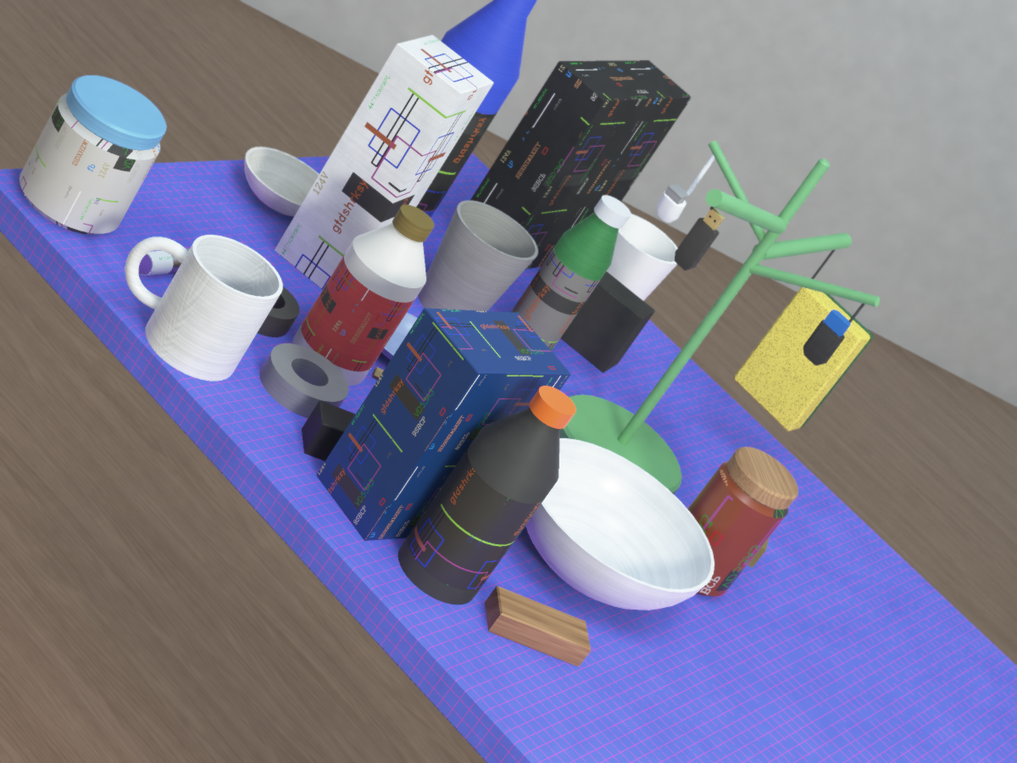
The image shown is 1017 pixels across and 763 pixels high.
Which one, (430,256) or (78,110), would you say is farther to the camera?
(430,256)

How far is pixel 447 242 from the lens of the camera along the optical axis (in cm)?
181.4

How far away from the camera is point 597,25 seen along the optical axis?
464.9cm

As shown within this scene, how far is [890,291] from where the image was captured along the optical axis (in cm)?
502.9

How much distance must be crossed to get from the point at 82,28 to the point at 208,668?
173.6cm

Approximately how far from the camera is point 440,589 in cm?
149.0

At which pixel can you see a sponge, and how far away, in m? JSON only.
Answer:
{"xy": [787, 367], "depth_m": 1.876}

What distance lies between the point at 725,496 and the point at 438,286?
334 millimetres

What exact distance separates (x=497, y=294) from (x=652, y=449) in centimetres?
19.1

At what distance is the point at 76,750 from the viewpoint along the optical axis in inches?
98.60

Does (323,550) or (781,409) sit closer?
(323,550)

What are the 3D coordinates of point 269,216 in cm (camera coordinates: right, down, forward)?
(-20.7, -14.3, 182.1)

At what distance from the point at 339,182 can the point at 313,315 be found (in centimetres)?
14.2

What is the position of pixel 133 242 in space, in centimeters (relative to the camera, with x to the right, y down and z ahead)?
(-29.7, -11.0, 166.1)

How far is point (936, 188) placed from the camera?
16.042ft

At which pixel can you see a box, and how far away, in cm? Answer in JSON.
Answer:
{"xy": [580, 145], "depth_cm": 190.7}

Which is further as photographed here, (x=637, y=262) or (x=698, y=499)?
(x=637, y=262)

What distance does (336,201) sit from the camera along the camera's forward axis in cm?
174.0

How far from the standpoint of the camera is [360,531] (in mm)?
1505
